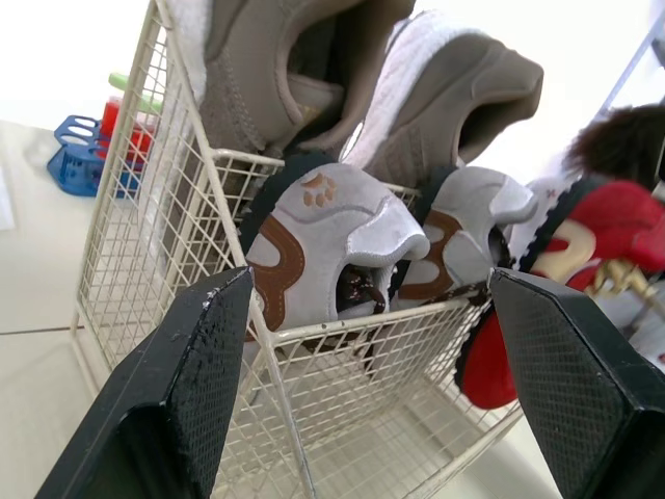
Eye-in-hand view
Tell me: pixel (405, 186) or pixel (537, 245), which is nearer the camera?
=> pixel (537, 245)
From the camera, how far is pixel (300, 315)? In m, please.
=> 0.17
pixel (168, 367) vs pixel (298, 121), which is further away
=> pixel (298, 121)
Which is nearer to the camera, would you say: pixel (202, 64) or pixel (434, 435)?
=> pixel (202, 64)
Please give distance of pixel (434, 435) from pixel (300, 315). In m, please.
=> 0.25
